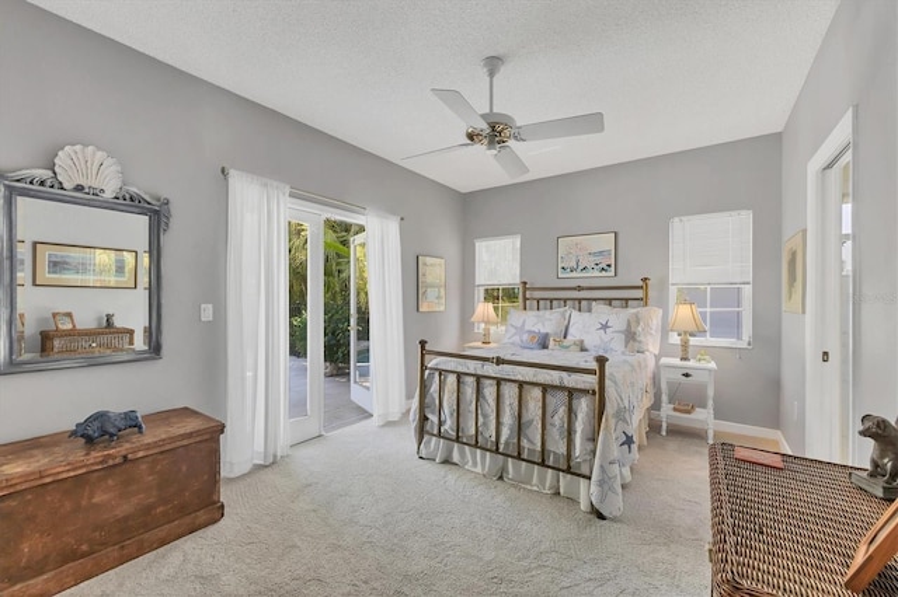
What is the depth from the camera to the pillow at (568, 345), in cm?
385.5
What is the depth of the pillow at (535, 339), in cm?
409.0
